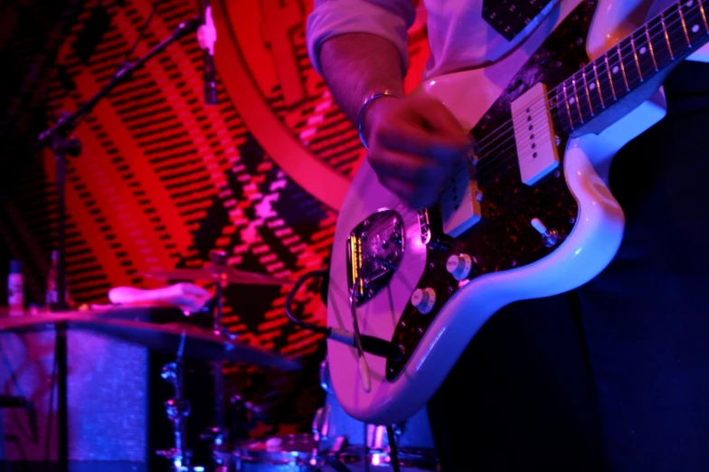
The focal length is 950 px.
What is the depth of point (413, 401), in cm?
101.0
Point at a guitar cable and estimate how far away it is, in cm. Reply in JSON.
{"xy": [338, 333], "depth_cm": 109.0}
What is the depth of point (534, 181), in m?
0.922
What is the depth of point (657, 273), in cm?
86.6
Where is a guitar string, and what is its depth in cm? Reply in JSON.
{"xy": [554, 114], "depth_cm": 91.3}
